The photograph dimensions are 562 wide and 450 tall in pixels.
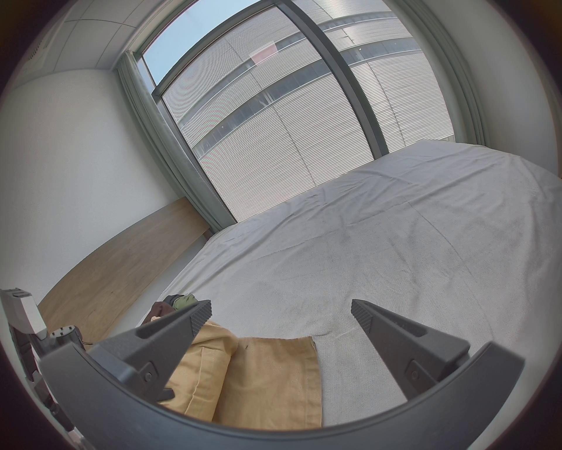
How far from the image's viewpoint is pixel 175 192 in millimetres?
1284

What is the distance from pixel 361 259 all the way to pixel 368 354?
197 mm

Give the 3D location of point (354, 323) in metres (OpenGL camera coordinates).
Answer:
(0.118, -0.156, -0.202)

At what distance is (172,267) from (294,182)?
114.1 cm

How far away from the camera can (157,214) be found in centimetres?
98.8

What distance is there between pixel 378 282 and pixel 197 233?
54.21 inches

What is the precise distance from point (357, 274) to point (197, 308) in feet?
0.974

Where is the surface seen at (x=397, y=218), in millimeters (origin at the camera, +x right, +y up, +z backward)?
(311, 19, -344)

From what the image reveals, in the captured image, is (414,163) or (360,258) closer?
(360,258)

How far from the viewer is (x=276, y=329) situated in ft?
0.886

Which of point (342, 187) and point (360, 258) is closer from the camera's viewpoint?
point (360, 258)

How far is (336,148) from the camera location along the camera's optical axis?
1022 millimetres

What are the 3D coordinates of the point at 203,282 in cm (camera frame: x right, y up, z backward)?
(-35.1, -26.1, -62.6)

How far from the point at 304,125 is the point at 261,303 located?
45.15 inches

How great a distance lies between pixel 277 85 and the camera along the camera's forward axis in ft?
2.890

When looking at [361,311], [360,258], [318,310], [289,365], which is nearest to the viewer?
[361,311]

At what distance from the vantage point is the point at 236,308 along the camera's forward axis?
38.5 cm

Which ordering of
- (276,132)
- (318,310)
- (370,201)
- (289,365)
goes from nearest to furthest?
(289,365) → (318,310) → (370,201) → (276,132)

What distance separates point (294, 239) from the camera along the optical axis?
0.548 m

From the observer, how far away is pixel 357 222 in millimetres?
432

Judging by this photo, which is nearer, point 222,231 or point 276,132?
point 276,132

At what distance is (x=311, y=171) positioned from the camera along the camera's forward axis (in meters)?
1.127

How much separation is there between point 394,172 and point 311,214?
0.439m
